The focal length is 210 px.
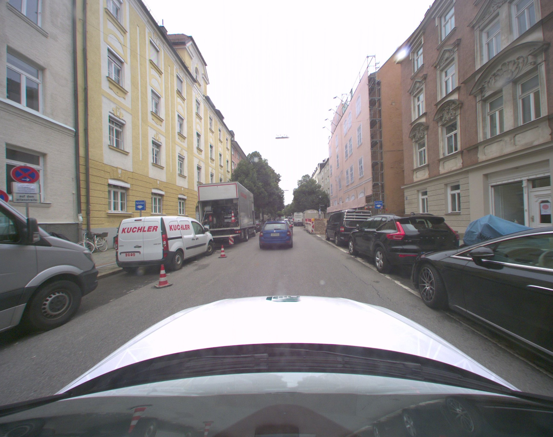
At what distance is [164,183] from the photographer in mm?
16733

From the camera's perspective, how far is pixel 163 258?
242 inches

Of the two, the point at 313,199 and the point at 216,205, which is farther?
the point at 313,199

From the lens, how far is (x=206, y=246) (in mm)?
9026

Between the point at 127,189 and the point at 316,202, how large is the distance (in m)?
36.4

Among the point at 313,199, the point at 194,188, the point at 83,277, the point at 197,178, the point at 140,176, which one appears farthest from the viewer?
the point at 313,199

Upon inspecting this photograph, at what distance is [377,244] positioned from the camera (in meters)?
6.13

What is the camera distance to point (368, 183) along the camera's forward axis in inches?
808

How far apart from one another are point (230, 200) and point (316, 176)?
54291mm

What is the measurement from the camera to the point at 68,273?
3.49 metres

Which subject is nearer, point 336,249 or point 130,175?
point 336,249

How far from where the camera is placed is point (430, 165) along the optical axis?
1360 cm

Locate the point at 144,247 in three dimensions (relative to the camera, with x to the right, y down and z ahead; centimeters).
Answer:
(-407, 90, 619)

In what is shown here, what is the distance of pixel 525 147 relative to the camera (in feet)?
26.1

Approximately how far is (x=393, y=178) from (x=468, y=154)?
30.2ft

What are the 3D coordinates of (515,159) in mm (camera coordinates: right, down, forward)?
(9598, -2313, 8438)

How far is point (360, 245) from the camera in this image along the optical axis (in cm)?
736

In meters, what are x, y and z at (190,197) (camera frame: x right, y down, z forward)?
(-9.15, -1.98, 21.13)

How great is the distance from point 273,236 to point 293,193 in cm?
3902

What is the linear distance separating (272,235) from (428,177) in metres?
11.4

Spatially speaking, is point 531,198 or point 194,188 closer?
point 531,198

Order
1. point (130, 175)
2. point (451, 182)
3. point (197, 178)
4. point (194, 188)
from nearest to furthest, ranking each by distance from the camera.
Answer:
point (451, 182) < point (130, 175) < point (194, 188) < point (197, 178)

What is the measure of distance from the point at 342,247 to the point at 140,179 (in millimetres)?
13706
